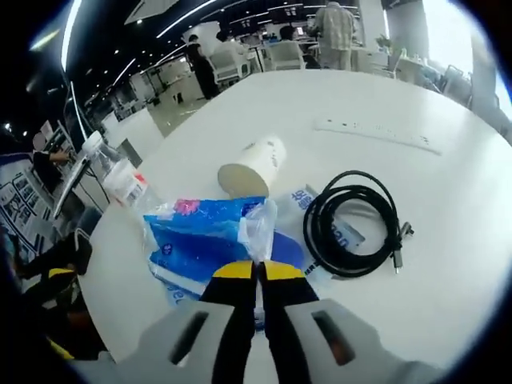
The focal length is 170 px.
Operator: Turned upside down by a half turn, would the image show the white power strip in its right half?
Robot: no
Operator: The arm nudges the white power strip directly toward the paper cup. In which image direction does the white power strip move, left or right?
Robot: left
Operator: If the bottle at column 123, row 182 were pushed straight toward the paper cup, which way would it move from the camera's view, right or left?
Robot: right
